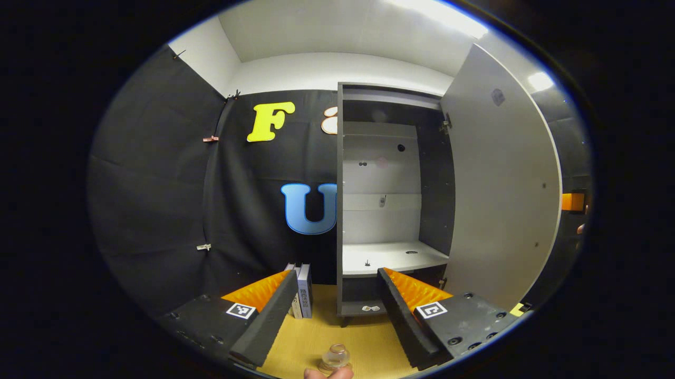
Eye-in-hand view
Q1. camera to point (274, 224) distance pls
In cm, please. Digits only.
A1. 85.3

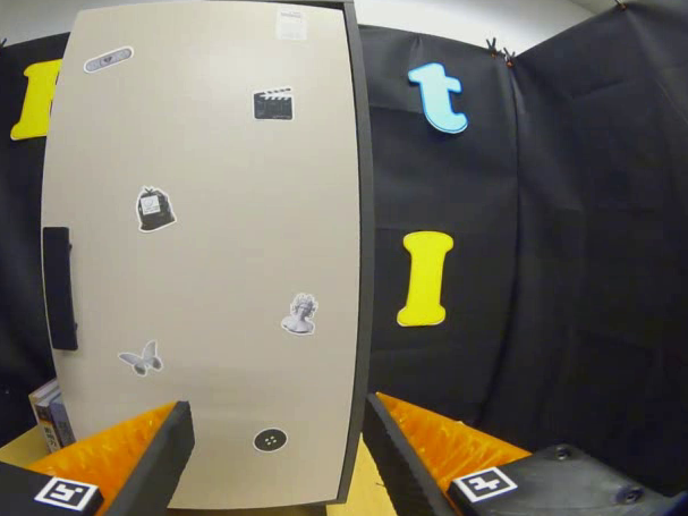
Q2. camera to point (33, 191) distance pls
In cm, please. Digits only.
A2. 63.4

